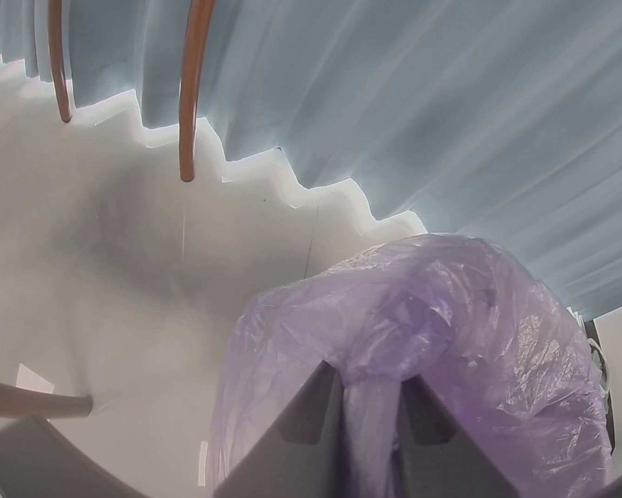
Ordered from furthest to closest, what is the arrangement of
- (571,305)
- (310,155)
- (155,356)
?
(571,305) → (310,155) → (155,356)

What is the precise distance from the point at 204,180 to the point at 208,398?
0.392 metres

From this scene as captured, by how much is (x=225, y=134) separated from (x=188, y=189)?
13.1cm

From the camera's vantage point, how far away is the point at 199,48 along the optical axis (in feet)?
0.764

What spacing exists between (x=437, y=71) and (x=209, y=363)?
2.079 ft

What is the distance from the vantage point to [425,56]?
0.993ft

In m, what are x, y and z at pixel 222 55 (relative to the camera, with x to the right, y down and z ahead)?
(-0.182, -0.349, 0.365)

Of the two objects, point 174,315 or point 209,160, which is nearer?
point 174,315

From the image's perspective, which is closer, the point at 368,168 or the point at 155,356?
the point at 155,356

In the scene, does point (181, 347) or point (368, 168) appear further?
point (368, 168)

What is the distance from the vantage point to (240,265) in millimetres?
439

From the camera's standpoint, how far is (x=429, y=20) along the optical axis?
254 millimetres

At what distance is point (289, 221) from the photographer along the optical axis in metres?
0.519

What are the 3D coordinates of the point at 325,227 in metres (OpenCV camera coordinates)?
(0.034, -0.048, 0.554)

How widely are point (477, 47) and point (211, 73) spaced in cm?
50.9

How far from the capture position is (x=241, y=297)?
415mm

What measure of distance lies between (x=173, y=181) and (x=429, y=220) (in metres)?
0.700

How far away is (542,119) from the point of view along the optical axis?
0.321m

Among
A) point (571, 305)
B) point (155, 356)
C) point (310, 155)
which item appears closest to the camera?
point (155, 356)

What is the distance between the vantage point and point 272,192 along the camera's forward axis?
0.532 m

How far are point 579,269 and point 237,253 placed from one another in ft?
4.090

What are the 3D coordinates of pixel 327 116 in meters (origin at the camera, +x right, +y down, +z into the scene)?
(0.026, -0.263, 0.440)

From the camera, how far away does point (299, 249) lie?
501 millimetres
